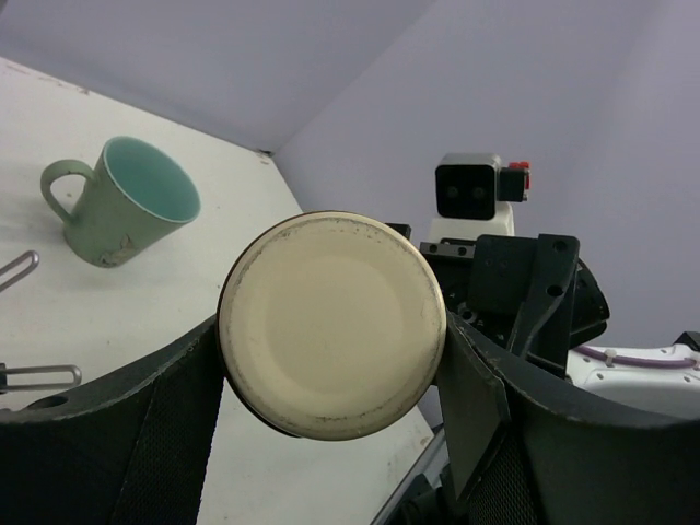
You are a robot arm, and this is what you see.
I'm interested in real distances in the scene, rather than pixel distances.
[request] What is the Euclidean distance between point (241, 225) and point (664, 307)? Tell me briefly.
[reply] About 73.1 cm apart.
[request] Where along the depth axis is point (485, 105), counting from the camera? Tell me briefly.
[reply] 85.2 cm from the camera.
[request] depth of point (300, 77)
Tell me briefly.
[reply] About 86.4 cm from the camera.
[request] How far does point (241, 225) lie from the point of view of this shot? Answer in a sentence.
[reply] The depth is 71.3 cm.
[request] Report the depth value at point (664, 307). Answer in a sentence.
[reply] I'd estimate 71.9 cm.
